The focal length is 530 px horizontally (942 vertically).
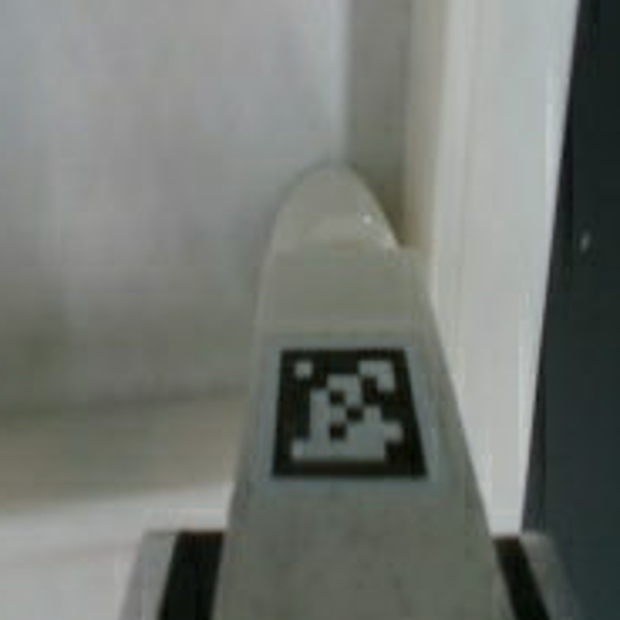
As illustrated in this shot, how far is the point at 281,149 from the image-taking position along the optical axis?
0.445 ft

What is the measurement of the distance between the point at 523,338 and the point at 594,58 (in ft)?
0.171

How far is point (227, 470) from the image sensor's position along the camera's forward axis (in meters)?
0.128

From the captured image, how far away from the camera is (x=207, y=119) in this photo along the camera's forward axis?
132 mm

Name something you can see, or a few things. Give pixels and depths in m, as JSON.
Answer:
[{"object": "white panel", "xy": [96, 254], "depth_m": 0.136}]

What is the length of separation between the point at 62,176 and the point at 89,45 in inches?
0.77

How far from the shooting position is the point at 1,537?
125mm

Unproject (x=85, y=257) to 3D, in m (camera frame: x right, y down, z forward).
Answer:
(-0.057, -0.007, 0.135)

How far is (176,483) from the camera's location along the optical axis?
5.00 inches

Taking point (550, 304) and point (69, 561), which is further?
point (550, 304)

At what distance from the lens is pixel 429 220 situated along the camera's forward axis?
118 mm

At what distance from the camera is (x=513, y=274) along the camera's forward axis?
0.121 meters

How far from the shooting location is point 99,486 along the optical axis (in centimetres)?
12.7

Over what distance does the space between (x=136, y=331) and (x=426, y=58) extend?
0.273 feet

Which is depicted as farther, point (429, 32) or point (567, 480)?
point (567, 480)

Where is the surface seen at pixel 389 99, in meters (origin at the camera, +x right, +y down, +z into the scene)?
(0.020, -0.031, 0.136)

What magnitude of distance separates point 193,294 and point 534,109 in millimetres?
86

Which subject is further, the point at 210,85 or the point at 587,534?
the point at 587,534
